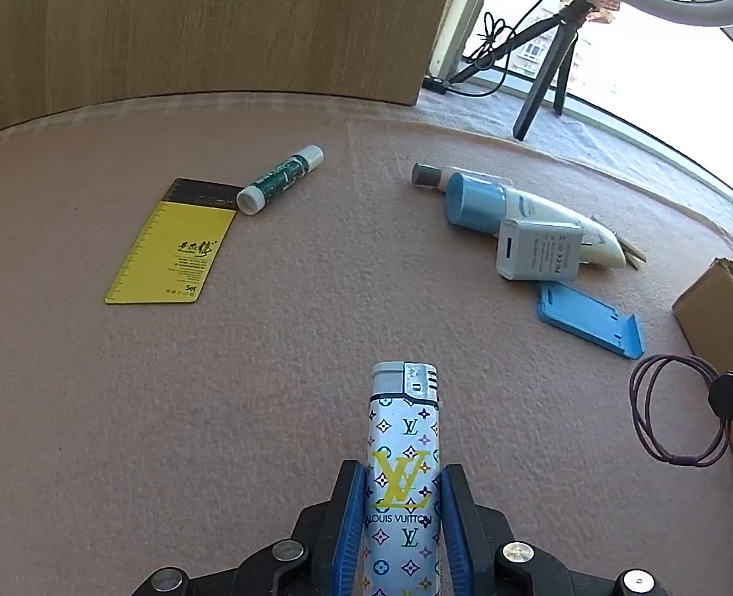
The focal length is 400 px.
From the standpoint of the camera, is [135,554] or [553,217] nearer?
[135,554]

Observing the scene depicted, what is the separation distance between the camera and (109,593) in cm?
9.4

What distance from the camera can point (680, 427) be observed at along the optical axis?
0.191 meters

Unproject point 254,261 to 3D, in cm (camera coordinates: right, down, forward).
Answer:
(-5.7, -2.0, 20.3)

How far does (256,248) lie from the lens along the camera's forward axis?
0.687 feet

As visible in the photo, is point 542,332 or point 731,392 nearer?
point 731,392

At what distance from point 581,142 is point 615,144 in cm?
12.4

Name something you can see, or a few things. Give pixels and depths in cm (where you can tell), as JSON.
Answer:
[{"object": "white patterned lighter", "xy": [403, 476], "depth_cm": 11.0}, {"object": "pink felt table", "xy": [204, 411], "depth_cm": 14.9}, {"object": "cardboard box", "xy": [731, 322], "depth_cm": 20.3}, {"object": "hair band", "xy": [678, 407]}]

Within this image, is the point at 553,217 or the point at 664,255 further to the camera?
the point at 664,255

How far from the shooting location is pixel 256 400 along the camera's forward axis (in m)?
0.156

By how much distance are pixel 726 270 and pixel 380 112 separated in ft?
1.054

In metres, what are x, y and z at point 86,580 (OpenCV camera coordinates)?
(-0.108, 0.095, 0.094)

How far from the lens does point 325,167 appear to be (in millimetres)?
269

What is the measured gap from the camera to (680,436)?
0.186 metres

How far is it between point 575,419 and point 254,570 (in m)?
0.174

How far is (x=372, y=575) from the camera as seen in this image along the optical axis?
0.092 metres

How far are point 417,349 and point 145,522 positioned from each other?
5.54 inches

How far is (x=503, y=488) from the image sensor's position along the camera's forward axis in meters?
0.150
